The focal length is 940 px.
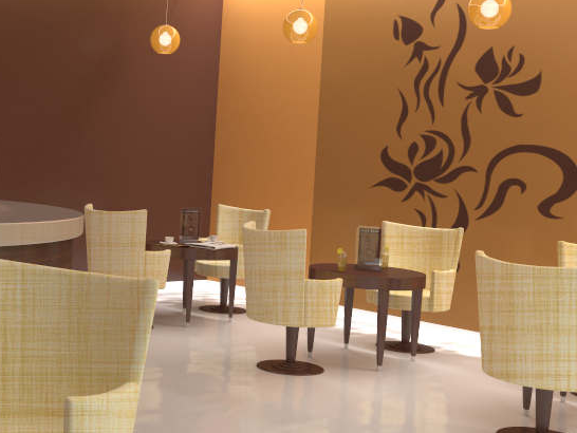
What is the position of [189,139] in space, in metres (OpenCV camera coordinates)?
(-1.10, -0.85, 10.34)

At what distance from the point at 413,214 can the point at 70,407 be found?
6.32m

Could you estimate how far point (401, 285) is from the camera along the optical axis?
6877 millimetres

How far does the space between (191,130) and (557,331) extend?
6.08m

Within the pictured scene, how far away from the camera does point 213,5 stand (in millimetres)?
10451

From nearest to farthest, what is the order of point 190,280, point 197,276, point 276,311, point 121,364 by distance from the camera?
point 121,364 < point 276,311 < point 190,280 < point 197,276

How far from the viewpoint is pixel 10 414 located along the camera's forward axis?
11.0ft

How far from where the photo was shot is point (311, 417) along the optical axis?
17.9 ft

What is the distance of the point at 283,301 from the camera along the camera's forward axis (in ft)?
20.9

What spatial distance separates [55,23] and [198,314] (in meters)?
3.10

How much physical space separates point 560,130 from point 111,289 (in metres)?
5.43

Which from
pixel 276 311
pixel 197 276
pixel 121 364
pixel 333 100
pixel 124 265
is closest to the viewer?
pixel 121 364

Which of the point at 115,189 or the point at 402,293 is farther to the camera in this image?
the point at 115,189

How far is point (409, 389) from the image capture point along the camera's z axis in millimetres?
6390

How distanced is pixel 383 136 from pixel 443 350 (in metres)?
2.19

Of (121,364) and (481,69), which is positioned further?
(481,69)

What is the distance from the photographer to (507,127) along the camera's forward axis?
8.18 metres

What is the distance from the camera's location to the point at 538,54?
26.2ft

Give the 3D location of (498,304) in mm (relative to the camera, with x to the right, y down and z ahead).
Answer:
(1106, 465, 5159)

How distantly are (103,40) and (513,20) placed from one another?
3.94 meters

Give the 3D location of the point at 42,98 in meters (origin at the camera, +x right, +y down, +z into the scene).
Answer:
(-2.34, -1.12, 8.74)

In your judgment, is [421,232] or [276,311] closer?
[276,311]

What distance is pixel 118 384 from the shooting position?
3.23m
